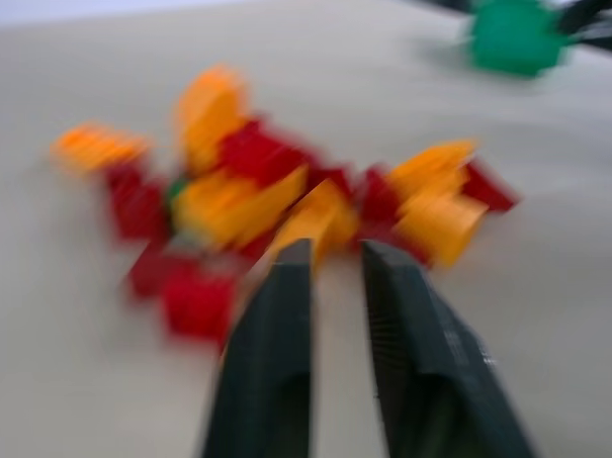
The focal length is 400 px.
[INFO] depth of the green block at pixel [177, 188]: 21.8 centimetres
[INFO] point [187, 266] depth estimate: 19.3 centimetres
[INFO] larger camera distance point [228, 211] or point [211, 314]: point [228, 211]
